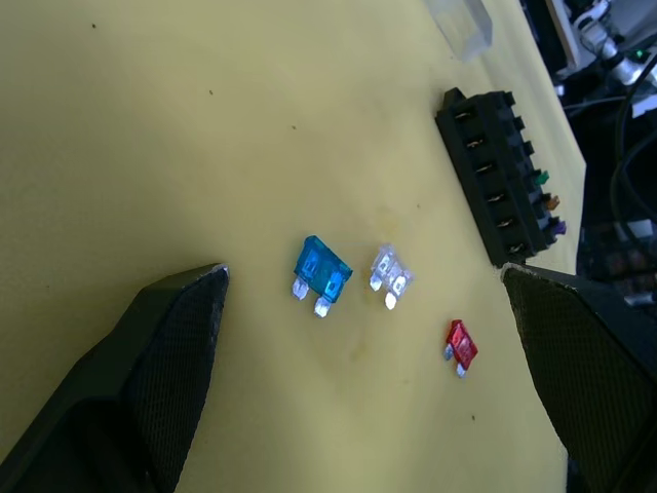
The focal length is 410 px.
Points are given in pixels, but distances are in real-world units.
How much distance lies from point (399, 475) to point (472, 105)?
175 millimetres

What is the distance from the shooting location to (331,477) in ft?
0.336

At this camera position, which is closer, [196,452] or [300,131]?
[196,452]

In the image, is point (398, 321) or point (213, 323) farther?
point (398, 321)

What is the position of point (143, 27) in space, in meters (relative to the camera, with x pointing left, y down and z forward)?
(0.045, -0.053, 0.095)

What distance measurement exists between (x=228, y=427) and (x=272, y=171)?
6.8 centimetres

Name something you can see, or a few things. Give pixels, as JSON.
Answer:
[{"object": "clear cover", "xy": [461, 22]}]

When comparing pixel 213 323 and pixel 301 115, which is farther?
pixel 301 115

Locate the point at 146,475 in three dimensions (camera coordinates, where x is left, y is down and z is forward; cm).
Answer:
(2.8, 3.6, 6.2)

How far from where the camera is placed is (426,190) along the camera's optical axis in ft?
0.616

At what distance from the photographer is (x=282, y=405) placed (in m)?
0.099

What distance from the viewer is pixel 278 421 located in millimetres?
97

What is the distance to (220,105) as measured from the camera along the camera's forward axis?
0.353 feet

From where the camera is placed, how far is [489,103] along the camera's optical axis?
0.205 meters

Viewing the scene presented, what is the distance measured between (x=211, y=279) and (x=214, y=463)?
38mm

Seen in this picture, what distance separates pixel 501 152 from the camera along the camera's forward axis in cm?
20.8

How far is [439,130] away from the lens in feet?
0.715

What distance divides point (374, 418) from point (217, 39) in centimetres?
11.9
